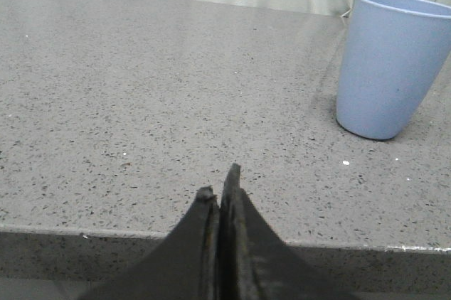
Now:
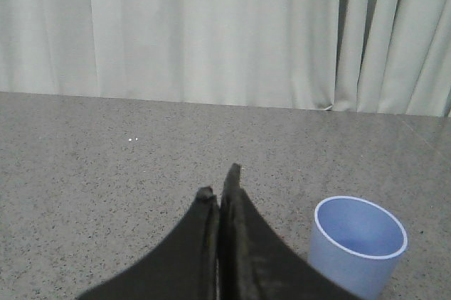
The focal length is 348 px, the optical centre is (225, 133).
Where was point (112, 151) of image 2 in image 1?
[112, 19]
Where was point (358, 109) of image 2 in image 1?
hidden
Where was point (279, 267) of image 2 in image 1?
on the gripper
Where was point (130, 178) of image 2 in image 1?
[133, 36]
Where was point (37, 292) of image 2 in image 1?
[26, 94]
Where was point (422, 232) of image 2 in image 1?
out of view
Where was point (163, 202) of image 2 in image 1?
[170, 53]
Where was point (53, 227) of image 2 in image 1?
[47, 56]
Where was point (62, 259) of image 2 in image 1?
[56, 76]
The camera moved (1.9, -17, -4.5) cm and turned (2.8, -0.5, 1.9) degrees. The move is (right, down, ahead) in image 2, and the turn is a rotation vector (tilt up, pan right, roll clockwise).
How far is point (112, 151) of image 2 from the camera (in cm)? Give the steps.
Match in image 1: (112, 19)
Lens distortion: small
Without the rotation = (112, 19) rotated by (-2.8, 0.5, -1.9) degrees = (114, 42)
Shift in y = 42 − 151 = -109 px
Pixels from centre = 42 − 133 = -91 px
Depth = (focal length × move down − pixels from centre × move ahead) ÷ shift = (348 × (-17) − (-91) × (-4.5)) ÷ (-109) = (-5916 − 409.5) ÷ (-109) = -6325.5 ÷ (-109) = 58.0 cm
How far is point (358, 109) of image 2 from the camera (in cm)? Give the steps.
Match in image 1: hidden, so can't triangulate
Depth by eye ≈ 81.9 cm
